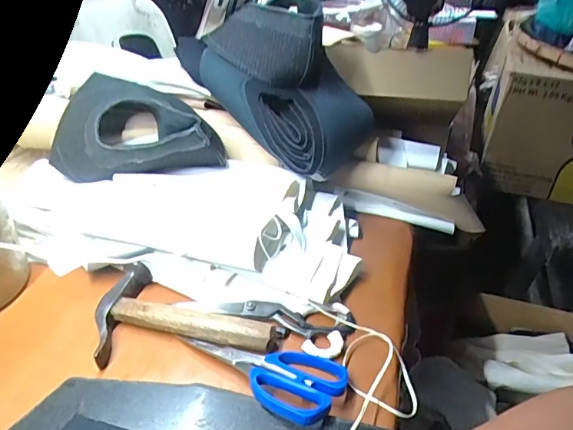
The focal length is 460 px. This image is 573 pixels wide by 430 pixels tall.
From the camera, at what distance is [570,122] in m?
0.90

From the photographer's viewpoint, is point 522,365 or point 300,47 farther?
point 522,365

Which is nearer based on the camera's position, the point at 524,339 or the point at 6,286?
the point at 6,286

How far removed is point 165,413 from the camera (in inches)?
14.95

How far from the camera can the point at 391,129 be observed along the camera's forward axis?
73.3 centimetres

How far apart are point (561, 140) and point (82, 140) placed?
90.0 cm

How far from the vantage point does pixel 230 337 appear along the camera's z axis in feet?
1.46

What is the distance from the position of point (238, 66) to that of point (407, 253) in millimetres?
324

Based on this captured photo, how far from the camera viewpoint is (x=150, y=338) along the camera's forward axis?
46.5 cm

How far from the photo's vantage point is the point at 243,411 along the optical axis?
0.38 metres

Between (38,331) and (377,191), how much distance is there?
434mm

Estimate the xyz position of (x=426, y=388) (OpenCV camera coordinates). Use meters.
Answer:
(0.205, 0.253, 0.672)

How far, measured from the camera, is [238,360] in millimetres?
429

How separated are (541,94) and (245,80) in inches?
22.81

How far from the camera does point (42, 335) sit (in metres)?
0.47

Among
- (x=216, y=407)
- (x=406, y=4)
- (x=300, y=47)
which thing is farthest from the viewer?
(x=406, y=4)

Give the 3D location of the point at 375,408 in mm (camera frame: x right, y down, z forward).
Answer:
(79, 170, 405)

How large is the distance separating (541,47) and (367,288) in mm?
679

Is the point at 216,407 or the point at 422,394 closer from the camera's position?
the point at 216,407

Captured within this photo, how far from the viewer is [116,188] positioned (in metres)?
0.57

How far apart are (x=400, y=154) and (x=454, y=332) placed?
0.39m

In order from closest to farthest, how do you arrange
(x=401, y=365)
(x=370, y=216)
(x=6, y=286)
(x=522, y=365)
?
1. (x=401, y=365)
2. (x=6, y=286)
3. (x=370, y=216)
4. (x=522, y=365)

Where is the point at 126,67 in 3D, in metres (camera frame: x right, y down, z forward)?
(-0.244, -0.224, 0.702)
